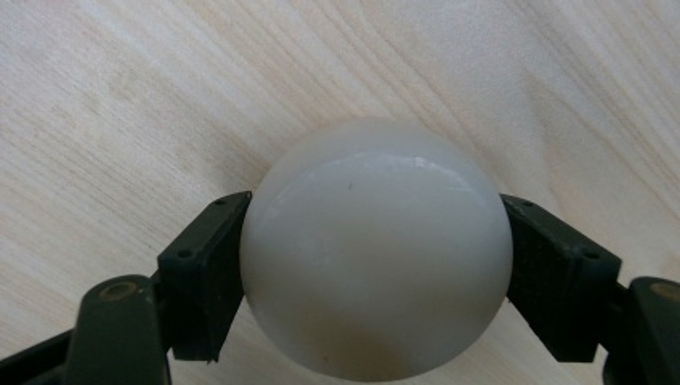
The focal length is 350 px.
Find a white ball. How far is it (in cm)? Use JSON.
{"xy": [376, 241], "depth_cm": 7.5}
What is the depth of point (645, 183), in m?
0.114
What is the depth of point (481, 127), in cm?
10.5
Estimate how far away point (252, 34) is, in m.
0.094
